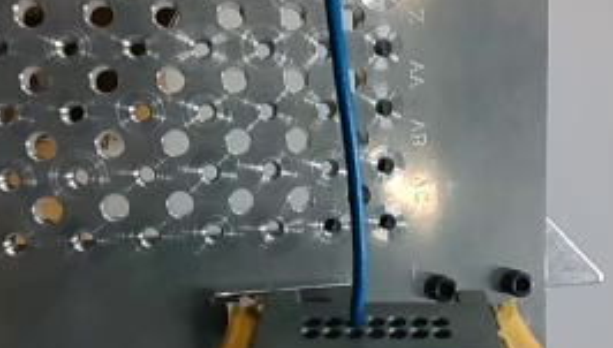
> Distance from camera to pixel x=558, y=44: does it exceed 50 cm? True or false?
False.
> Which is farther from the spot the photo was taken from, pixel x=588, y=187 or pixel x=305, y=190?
Pixel x=588, y=187.
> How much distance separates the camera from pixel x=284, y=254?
23.8 cm.
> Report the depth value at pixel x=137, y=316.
23.1 cm.
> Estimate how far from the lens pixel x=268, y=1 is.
23.4 cm.
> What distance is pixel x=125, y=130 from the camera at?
22.9 cm.
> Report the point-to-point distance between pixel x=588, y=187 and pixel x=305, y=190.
12.4 cm.
